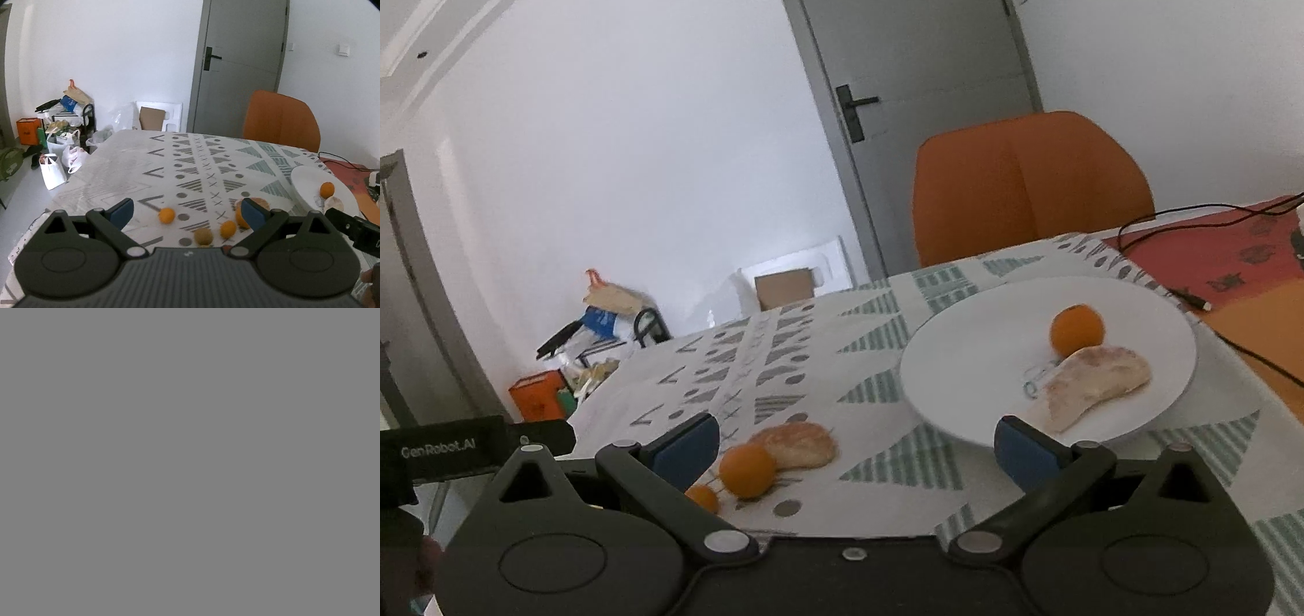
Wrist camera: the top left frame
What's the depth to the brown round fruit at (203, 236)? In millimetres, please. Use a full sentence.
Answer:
The brown round fruit at (203, 236) has a depth from the camera of 223 millimetres.
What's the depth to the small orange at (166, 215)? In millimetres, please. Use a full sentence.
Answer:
The small orange at (166, 215) has a depth from the camera of 251 millimetres.
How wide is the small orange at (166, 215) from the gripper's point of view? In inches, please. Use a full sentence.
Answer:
The estimated width of the small orange at (166, 215) is 1.0 inches.
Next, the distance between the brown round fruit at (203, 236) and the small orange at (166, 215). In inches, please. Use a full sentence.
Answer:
The distance of the brown round fruit at (203, 236) from the small orange at (166, 215) is about 2.5 inches.
